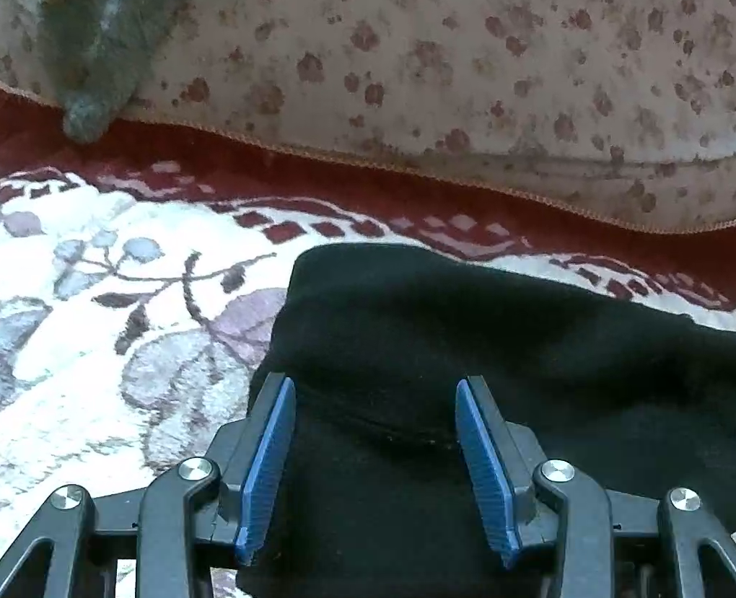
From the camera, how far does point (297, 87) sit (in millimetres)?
388

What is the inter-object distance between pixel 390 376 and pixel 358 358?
0.49 inches

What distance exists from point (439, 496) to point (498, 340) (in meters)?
0.069

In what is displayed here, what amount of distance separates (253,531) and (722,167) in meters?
0.617

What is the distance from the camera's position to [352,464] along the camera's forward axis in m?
0.141

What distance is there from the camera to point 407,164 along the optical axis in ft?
1.371

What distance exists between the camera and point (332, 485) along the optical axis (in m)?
0.135

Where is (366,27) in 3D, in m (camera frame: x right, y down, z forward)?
(-0.002, -0.264, 0.376)

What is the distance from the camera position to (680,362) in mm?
169

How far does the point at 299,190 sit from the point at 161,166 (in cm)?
13.0

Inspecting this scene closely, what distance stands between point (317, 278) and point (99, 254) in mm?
171

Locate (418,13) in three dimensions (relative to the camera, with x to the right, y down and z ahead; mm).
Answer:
(50, -285, 376)

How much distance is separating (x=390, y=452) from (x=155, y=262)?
19.7 centimetres

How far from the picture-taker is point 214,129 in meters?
0.400

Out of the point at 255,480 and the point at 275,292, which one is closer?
the point at 255,480

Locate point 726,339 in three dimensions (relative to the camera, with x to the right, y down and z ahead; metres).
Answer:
(0.182, 0.023, 0.171)

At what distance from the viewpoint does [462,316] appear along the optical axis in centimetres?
17.2

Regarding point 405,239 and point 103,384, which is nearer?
point 103,384

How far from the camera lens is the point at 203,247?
11.05 inches

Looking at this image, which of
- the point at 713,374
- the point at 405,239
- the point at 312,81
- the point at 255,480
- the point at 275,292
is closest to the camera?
the point at 255,480

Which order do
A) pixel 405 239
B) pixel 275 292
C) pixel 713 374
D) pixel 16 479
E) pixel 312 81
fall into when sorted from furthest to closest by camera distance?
1. pixel 312 81
2. pixel 405 239
3. pixel 275 292
4. pixel 713 374
5. pixel 16 479

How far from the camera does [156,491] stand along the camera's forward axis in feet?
0.231

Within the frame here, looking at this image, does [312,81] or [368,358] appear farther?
[312,81]
